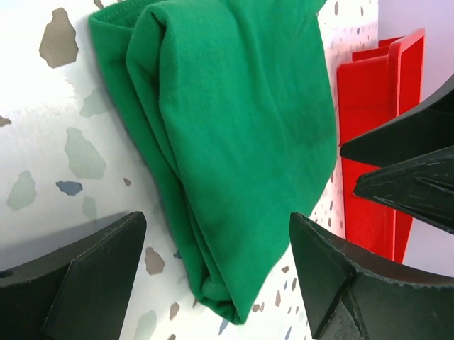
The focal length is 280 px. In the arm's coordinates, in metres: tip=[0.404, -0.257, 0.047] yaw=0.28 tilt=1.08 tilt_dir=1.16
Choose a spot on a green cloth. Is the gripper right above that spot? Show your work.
Green cloth: pixel (218, 84)
Going straight down, the gripper lands at: (211, 216)
Error right in the image ≈ 0.006 m
Error up in the image ≈ 0.071 m
Image right, in the arm's axes = (cos(yaw), sin(yaw)) = (cos(0.28), sin(0.28)) = (0.961, 0.276)
Image up, in the arm's axes = (-sin(yaw), cos(yaw)) = (-0.276, 0.961)
Move = error right × image right + error up × image up = 0.006 × (0.961, 0.276) + 0.071 × (-0.276, 0.961) = (-0.014, 0.070) m
Goal = tip + move = (0.404, -0.257) + (-0.014, 0.070) = (0.390, -0.187) m
Distance to move = √((-0.014)² + 0.070²) = 0.071 m
Lined up (within 0.02 m)? 0.071 ≥ 0.02, so no
